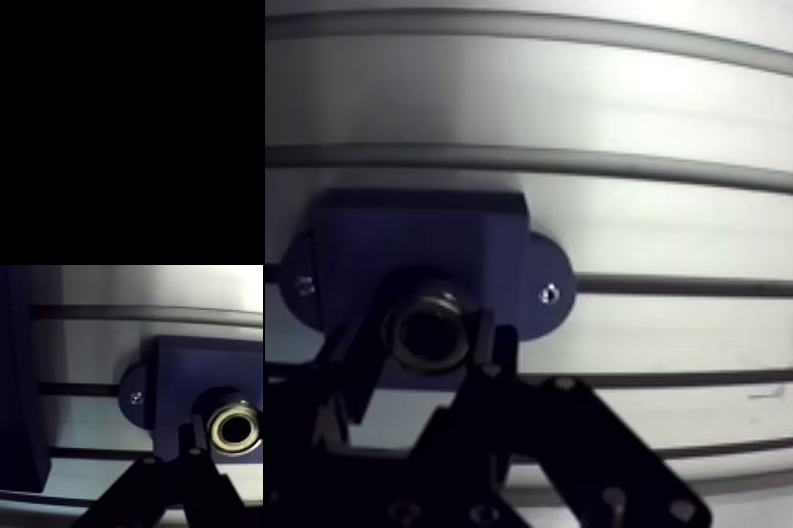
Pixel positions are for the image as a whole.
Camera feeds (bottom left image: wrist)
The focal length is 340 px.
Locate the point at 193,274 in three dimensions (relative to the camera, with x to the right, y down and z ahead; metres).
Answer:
(0.033, -0.068, 0.176)

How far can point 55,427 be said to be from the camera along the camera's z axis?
22.6 cm

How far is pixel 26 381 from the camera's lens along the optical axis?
18.5 centimetres

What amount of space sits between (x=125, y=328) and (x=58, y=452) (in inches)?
4.17

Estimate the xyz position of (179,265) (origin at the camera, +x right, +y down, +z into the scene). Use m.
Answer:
(0.025, -0.072, 0.174)

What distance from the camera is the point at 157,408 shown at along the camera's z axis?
18.6cm

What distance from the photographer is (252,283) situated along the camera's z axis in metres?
0.175

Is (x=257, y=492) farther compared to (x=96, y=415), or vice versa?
(x=257, y=492)

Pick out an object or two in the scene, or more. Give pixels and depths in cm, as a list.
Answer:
- bearing [235, 427]: 17.5 cm
- housing [193, 371]: 17.5 cm

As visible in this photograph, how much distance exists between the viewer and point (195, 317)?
192mm

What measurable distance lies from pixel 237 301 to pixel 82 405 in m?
0.116

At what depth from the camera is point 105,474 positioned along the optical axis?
0.242m

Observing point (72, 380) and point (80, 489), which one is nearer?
point (72, 380)

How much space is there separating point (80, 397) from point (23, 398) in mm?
43

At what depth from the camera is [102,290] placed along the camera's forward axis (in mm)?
183

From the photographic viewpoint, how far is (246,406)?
16.8 cm

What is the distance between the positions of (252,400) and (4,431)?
0.161 metres

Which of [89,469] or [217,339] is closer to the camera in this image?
[217,339]
